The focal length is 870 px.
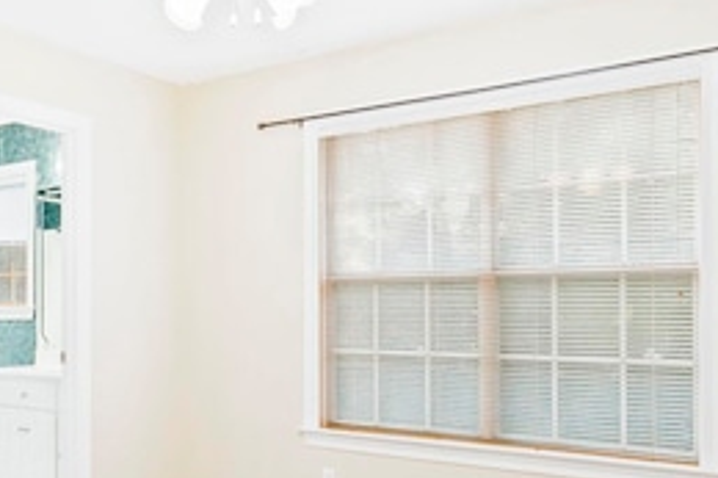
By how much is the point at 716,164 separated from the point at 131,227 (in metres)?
2.78

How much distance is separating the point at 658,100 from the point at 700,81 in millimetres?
169

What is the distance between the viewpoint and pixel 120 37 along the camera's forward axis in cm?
414

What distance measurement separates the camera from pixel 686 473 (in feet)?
11.9

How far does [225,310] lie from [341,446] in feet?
3.33

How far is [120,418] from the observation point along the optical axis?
14.8 ft

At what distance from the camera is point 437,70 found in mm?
4313

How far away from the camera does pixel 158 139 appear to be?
4912 millimetres

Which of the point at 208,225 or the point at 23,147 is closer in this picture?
the point at 208,225

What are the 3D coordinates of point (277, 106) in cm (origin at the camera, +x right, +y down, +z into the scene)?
(-46, -71, 476)

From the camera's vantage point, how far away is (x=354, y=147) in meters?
4.62

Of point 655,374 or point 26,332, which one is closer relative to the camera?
point 655,374

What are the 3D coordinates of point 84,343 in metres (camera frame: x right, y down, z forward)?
(-1.43, 0.55, 4.32)

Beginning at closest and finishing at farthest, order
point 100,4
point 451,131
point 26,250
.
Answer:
point 100,4, point 451,131, point 26,250

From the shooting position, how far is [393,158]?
4509 millimetres

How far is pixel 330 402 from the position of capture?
462 cm

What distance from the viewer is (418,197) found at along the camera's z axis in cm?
444

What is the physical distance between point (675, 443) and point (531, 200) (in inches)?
46.4

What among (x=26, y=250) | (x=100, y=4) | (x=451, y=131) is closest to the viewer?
(x=100, y=4)

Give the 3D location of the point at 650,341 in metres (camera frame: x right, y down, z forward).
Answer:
(1.16, 0.44, 3.87)

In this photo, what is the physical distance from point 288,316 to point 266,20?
1544 mm

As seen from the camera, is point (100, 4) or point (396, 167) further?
point (396, 167)

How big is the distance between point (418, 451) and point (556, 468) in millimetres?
649
